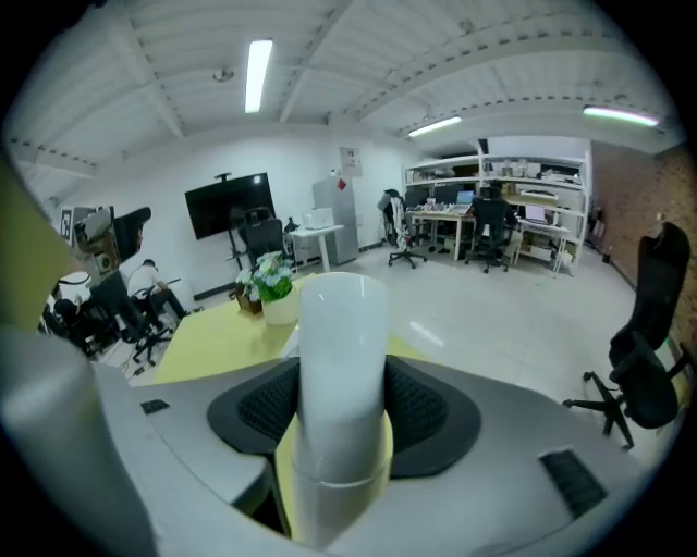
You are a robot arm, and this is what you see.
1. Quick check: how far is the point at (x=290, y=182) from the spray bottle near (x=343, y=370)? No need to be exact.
3.1 metres.
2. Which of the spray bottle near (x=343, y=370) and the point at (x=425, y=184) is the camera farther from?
The point at (x=425, y=184).
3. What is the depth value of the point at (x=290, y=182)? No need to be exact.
2.6 metres.
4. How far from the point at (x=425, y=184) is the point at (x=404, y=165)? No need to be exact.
0.7 metres.
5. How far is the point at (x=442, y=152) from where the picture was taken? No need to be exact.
3.8 metres.
